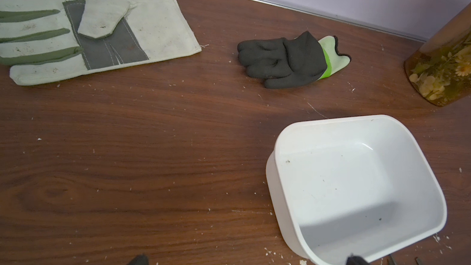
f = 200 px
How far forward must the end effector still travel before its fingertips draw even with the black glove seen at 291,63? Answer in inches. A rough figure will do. Approx. 13 in.
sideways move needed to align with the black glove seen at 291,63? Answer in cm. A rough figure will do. Roughly 9 cm right.
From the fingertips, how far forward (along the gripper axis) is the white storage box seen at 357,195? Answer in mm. Close to 188 mm.
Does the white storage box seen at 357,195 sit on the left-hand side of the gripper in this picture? no
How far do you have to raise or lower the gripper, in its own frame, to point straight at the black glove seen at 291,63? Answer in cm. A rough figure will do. For the arm to point straight at the black glove seen at 291,63, its up/down shift in the gripper frame is 5 cm up.
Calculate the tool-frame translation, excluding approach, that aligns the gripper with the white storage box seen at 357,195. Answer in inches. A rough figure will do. It's 7 in right and 5 in down in the gripper's frame.
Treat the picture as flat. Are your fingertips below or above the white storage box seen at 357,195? In the picture, the fingertips are below the white storage box seen at 357,195.
